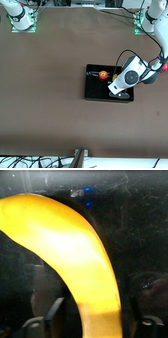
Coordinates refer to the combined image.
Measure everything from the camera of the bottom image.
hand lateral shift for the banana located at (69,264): left: 0.015 meters
